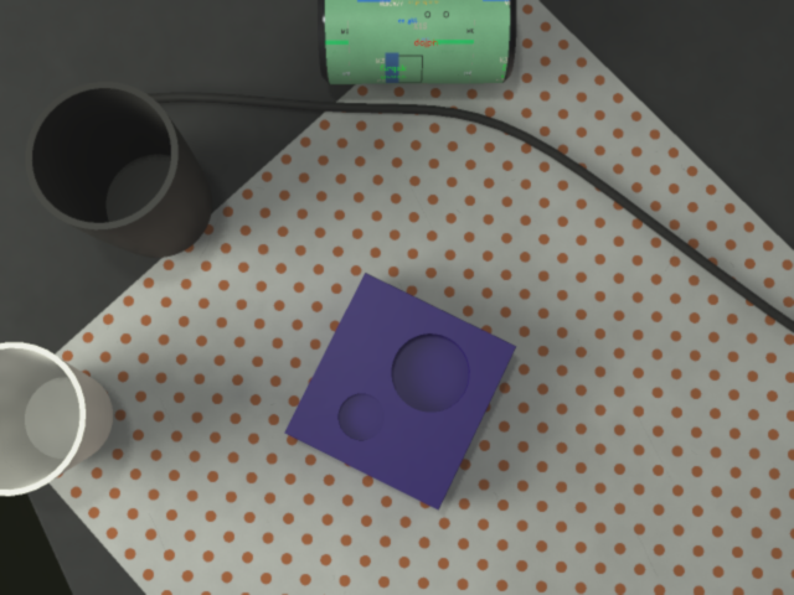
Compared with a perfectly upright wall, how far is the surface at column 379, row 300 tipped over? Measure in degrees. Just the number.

90

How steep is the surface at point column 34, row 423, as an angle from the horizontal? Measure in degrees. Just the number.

0

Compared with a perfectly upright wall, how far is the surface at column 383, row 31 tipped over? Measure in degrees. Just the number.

65

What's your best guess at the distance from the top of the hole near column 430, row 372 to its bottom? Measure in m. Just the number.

0.009

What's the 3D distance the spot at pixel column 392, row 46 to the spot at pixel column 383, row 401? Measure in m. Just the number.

0.217

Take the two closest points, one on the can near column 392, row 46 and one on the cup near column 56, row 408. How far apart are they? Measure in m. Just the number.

0.235

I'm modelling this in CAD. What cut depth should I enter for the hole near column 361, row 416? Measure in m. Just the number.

0.004

